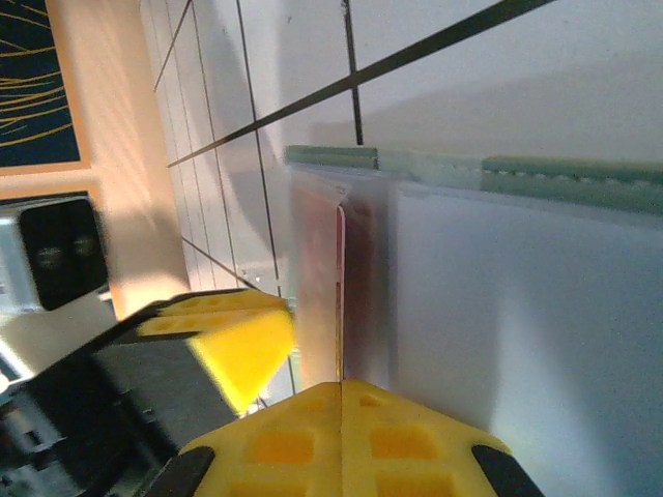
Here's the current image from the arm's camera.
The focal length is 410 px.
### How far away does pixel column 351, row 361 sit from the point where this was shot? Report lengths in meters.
About 0.139 meters

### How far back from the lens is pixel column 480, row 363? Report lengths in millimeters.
About 96 millimeters

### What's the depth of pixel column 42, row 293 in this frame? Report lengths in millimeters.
About 159 millimeters

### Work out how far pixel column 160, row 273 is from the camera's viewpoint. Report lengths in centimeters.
About 66.5 centimeters

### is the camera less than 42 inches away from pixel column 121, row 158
Yes

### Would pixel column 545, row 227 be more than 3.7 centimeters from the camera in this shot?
Yes

